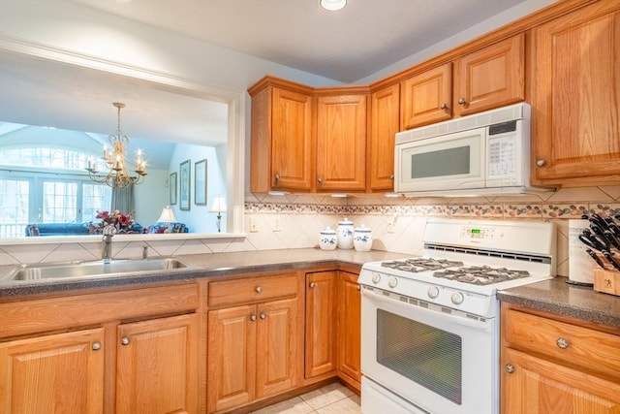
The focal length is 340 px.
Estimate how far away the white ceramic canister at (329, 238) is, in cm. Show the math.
Endpoints: (328, 226), (328, 250)
Real size ≈ 18.1 cm
Apparent size = 250 − 226 = 24 px
Distance = focal length × real size ÷ apparent size = 340 × 18.1 ÷ 24 = 256.4 cm
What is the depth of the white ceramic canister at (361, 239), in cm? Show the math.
Endpoints: (362, 224), (362, 251)
Real size ≈ 20.5 cm
Apparent size = 251 − 224 = 27 px
Distance = focal length × real size ÷ apparent size = 340 × 20.5 ÷ 27 = 258.1 cm
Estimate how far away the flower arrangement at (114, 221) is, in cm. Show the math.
Endpoints: (90, 223), (133, 223)
Real size ≈ 28.3 cm
Apparent size = 133 − 90 = 43 px
Distance = focal length × real size ÷ apparent size = 340 × 28.3 ÷ 43 = 223.8 cm
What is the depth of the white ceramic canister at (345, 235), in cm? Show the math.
Endpoints: (346, 218), (344, 249)
Real size ≈ 24.7 cm
Apparent size = √((346 − 344)² + (249 − 218)²) = 31 px
Distance = focal length × real size ÷ apparent size = 340 × 24.7 ÷ 31 = 270.9 cm
